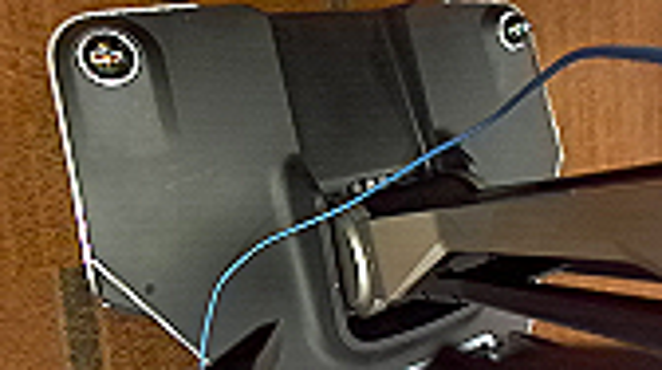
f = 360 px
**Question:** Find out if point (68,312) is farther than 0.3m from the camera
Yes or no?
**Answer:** yes

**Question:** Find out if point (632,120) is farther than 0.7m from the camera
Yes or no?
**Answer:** yes

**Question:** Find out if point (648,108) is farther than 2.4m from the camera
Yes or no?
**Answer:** no

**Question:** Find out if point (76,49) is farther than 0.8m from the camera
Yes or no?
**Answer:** no

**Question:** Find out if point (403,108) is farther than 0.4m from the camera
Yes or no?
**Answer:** yes

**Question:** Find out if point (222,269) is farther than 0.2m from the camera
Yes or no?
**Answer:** yes

